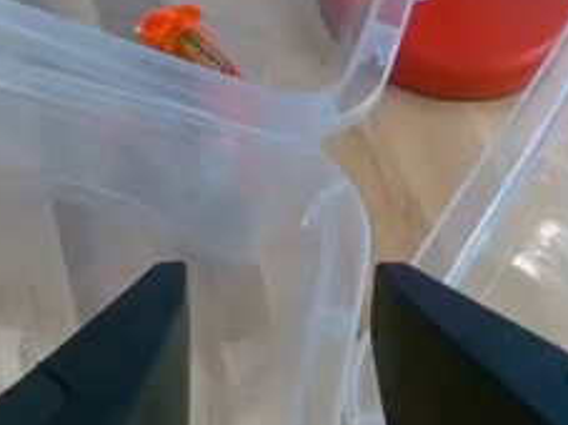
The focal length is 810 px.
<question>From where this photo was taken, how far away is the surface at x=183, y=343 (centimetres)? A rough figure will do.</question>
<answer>approx. 9 centimetres</answer>
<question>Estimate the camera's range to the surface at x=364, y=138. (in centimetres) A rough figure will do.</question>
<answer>approx. 42 centimetres</answer>
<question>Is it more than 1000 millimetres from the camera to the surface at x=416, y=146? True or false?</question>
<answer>false</answer>
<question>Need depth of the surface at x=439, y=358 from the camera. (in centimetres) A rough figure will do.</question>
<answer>approx. 8 centimetres</answer>
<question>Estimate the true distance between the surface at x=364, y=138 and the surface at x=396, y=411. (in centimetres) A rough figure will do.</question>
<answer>approx. 33 centimetres</answer>
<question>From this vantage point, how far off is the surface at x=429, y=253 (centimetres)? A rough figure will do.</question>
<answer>approx. 24 centimetres</answer>
